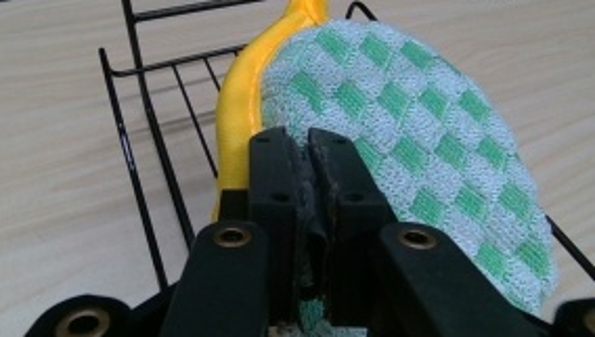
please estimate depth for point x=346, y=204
8.1 cm
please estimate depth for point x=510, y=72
31.3 cm
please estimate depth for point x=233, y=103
13.3 cm
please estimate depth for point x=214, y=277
6.3 cm
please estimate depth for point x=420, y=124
14.7 cm
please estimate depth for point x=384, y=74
15.5 cm
